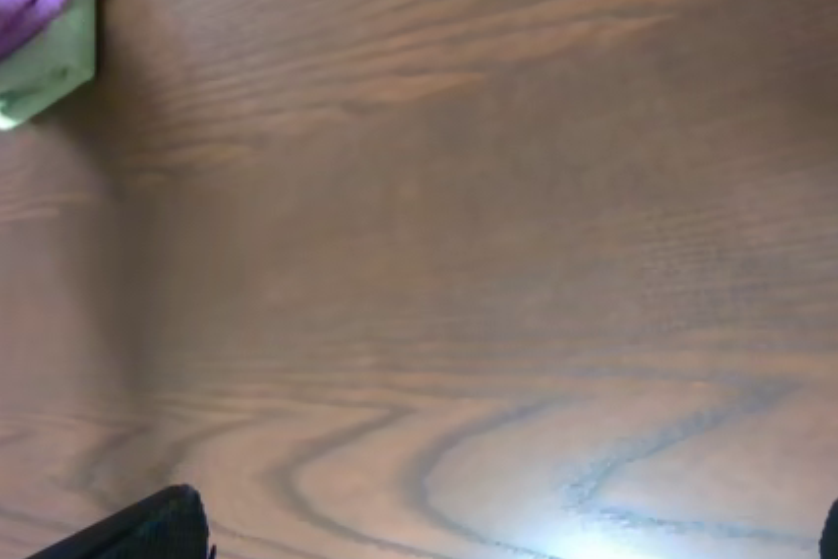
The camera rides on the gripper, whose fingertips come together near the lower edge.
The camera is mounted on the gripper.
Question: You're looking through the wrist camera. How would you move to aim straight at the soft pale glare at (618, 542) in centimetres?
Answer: right 4.9 centimetres, down 14.7 centimetres

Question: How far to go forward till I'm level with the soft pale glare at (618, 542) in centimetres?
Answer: 14.8 centimetres

